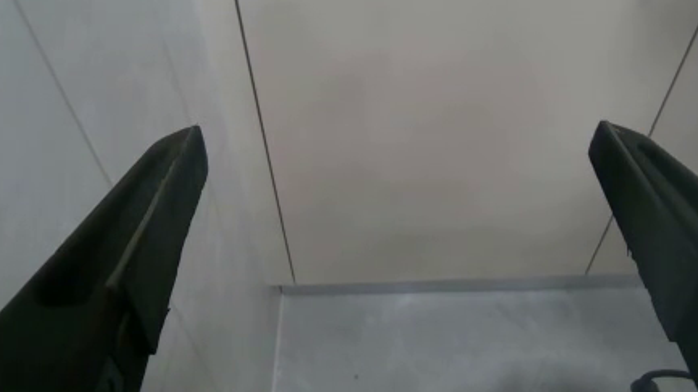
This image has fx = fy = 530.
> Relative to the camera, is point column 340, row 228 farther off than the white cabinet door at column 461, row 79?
yes
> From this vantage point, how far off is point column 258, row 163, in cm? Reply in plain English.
From the lens, point column 258, row 163 is about 57.2 centimeters away.
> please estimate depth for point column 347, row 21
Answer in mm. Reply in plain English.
From the lens, point column 347, row 21 is about 450 millimeters away.
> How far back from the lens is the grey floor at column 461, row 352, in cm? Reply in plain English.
The camera sees the grey floor at column 461, row 352 at a depth of 74.5 centimeters.
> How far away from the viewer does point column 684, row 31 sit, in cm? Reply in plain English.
Point column 684, row 31 sits 46.6 centimeters from the camera.
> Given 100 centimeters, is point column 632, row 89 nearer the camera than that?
yes
